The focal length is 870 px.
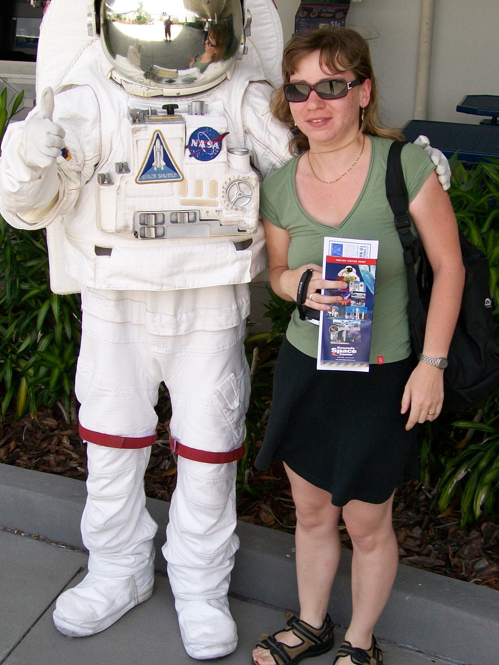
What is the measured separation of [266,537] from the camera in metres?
2.82

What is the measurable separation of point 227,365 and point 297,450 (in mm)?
351

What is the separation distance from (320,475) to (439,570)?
84 cm

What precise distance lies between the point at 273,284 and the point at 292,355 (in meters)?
0.19

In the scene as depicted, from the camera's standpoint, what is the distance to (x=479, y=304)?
7.05 feet

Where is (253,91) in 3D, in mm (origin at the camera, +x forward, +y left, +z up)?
(2338, -11, 658)

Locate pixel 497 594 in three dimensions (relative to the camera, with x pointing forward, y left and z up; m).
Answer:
(2.56, -0.72, -0.76)

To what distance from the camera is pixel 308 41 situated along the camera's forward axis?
2.06 metres

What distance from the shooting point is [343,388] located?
2.14 meters

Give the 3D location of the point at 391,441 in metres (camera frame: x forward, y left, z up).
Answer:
(2.14, -0.35, -0.27)

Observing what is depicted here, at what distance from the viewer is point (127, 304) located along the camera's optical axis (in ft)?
7.87

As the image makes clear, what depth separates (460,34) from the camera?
6.61 metres

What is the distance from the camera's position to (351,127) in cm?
209

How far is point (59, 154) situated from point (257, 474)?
1676mm

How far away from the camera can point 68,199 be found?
2.22m

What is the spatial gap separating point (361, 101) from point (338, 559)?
4.02 ft

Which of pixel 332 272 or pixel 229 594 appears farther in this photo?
pixel 229 594

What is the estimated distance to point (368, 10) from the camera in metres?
6.60

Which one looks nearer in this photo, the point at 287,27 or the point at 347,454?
the point at 347,454

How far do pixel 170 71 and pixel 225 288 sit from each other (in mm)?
603

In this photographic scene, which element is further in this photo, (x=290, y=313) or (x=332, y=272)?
(x=290, y=313)

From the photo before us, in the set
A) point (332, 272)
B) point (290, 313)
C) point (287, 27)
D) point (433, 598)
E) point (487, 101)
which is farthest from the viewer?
point (287, 27)

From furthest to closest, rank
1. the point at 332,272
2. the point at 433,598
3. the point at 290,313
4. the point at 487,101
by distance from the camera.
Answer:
the point at 487,101, the point at 290,313, the point at 433,598, the point at 332,272
